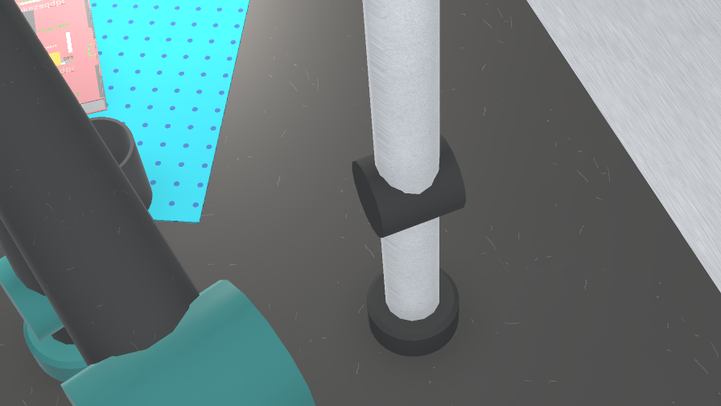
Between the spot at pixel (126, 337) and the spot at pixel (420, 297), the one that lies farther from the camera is the spot at pixel (420, 297).
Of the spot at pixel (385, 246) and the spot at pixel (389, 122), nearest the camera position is the spot at pixel (389, 122).
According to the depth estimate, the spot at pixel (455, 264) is 97.6 cm from the camera.
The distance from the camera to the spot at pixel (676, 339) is 92.3 cm.
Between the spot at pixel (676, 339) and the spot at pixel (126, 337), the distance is 59.3 cm.
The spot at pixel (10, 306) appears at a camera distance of 97.7 cm.
